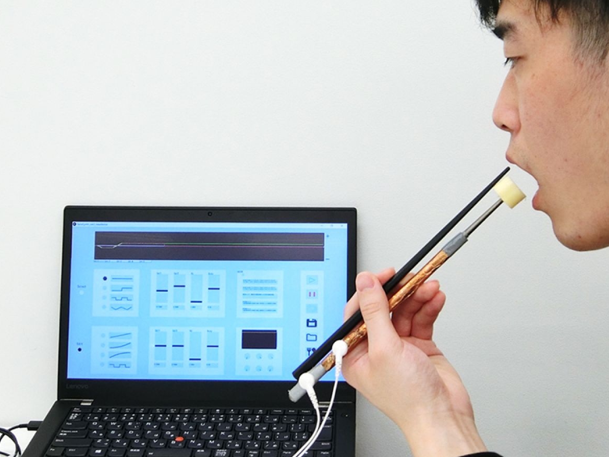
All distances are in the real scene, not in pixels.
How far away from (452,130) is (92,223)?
20.7 inches

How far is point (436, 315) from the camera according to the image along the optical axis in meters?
0.92

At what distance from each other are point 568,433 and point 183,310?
58 cm

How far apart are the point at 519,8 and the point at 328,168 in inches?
17.4

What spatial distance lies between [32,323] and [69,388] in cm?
13

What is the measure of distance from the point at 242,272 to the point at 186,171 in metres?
0.17

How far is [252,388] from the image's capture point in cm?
111

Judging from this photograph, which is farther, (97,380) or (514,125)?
(97,380)

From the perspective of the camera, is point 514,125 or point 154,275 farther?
point 154,275

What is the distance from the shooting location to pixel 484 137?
1.12 metres

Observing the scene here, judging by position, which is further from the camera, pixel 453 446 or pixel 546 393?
pixel 546 393

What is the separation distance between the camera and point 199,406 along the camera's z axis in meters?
1.10

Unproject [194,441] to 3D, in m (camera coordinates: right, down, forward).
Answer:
(-0.13, 0.26, 1.00)

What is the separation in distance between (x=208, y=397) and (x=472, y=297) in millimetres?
395

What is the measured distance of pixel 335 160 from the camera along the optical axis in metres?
1.14

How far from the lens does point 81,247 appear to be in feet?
3.73

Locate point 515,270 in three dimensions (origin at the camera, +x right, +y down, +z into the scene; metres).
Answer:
(0.30, 0.06, 1.14)

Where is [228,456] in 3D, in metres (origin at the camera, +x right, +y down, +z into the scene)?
(-0.09, 0.27, 0.97)

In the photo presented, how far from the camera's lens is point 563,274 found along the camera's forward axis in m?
1.14

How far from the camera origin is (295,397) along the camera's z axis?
2.65 feet

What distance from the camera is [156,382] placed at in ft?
3.68
